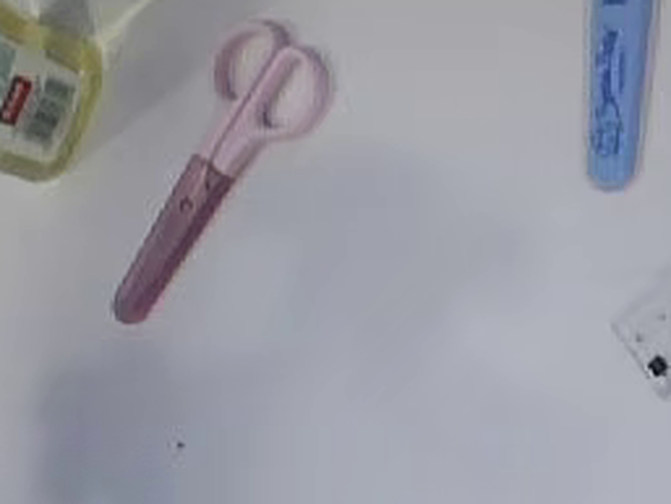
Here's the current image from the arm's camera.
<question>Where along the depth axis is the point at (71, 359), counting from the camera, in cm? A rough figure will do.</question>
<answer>52 cm</answer>
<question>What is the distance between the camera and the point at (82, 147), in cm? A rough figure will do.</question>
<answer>54 cm</answer>
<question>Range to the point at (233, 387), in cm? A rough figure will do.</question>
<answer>47 cm</answer>
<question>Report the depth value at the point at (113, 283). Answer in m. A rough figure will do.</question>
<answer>0.51 m</answer>
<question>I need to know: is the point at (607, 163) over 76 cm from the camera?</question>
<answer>no</answer>
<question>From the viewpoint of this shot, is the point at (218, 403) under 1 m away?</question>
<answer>yes</answer>
